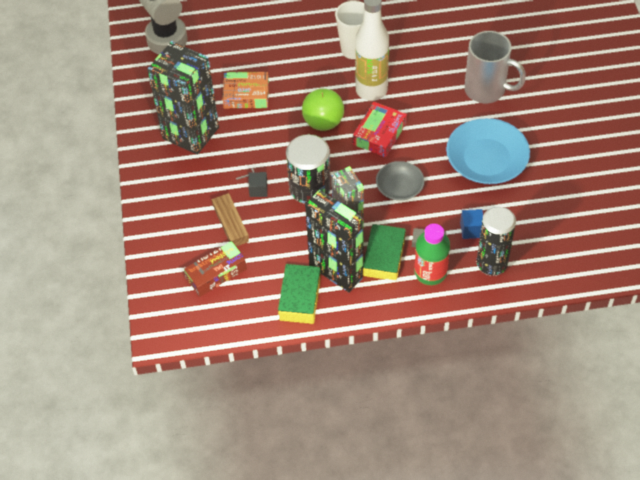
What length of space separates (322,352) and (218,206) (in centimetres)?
68.7

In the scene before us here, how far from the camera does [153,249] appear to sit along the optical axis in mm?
2064

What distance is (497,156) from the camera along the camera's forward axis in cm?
214.9

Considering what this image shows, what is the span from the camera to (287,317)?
196.6 cm

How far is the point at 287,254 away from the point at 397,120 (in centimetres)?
33.3

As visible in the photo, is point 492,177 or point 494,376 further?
point 494,376

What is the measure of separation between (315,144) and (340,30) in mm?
302

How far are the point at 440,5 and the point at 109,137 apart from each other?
3.402ft

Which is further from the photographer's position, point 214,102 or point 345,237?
point 214,102

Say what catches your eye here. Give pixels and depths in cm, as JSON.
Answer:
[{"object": "block", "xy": [230, 220], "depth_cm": 206.7}, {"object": "mug", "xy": [490, 67], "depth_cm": 214.1}]

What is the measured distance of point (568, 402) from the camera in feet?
8.48

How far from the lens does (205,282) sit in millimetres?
1986

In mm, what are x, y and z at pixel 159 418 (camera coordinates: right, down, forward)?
(-348, 387, 2593)

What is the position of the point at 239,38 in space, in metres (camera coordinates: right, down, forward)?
(-0.157, -0.392, 2.331)

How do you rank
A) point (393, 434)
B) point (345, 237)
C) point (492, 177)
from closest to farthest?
1. point (345, 237)
2. point (492, 177)
3. point (393, 434)

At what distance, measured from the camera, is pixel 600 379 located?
2.61m

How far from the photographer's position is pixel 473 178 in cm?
210.3

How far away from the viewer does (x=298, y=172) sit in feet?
6.67
